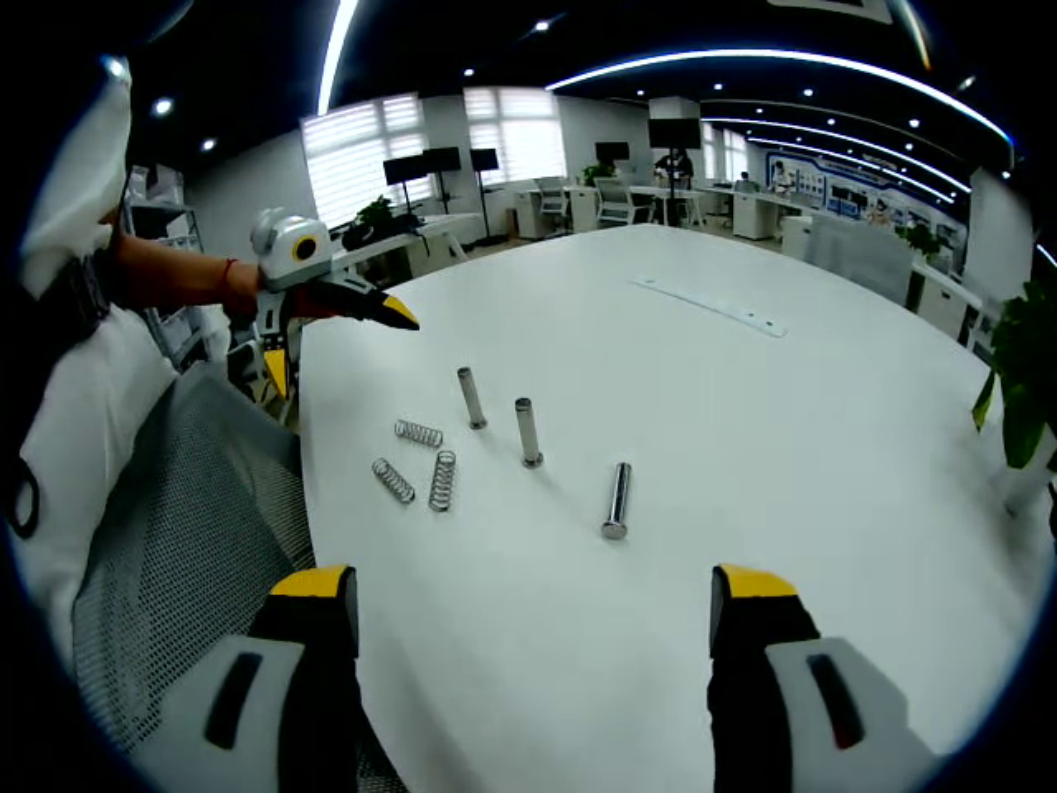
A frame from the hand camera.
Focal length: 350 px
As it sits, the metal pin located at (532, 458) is 6 cm tall.
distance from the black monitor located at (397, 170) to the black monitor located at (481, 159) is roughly 121 cm
